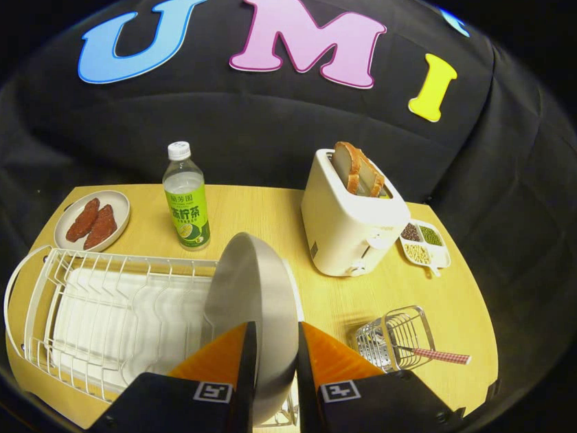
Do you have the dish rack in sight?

yep

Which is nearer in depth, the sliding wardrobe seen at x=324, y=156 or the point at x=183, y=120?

not in view

